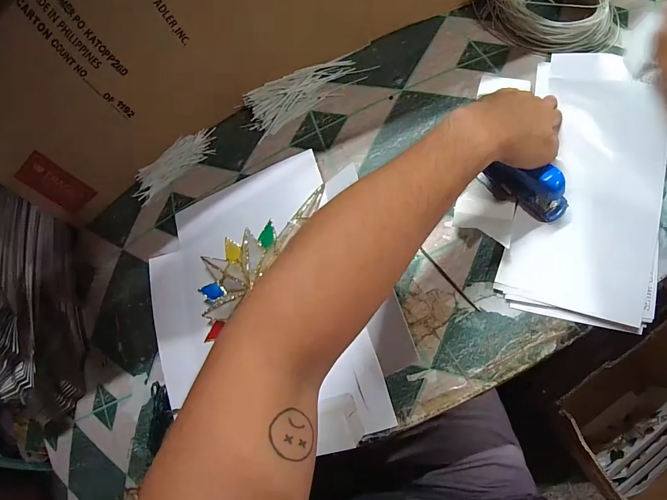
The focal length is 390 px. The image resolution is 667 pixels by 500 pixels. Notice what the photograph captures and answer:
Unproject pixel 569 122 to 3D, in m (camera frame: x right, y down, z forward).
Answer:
(0.280, -0.156, 0.383)

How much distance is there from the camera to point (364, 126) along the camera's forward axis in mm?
490

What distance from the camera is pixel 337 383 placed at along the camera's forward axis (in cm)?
40.1

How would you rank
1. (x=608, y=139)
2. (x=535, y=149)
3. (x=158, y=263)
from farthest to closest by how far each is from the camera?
(x=158, y=263) → (x=608, y=139) → (x=535, y=149)

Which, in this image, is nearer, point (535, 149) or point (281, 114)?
point (535, 149)

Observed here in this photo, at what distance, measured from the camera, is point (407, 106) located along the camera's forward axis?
1.567 feet

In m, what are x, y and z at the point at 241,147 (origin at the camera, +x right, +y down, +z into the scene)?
(-0.143, -0.146, 0.549)

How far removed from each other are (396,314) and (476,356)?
0.09 m

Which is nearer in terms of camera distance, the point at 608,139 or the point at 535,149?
the point at 535,149

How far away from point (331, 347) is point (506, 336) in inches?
8.01

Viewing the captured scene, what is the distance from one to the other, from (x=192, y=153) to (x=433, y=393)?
488 mm

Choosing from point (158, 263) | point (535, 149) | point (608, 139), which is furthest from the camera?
point (158, 263)

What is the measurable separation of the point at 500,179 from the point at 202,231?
0.40 m

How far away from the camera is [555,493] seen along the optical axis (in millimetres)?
810

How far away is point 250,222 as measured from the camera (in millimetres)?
490

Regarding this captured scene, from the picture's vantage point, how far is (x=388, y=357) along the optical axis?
388 mm

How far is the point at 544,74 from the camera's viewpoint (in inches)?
16.27

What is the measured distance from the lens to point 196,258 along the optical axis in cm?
50.3

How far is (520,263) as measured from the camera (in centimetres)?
36.2

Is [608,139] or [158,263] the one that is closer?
[608,139]

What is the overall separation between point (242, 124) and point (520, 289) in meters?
0.45

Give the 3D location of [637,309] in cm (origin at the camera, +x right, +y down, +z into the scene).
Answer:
(30.1, 7.0, 29.8)

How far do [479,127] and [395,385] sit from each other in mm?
264
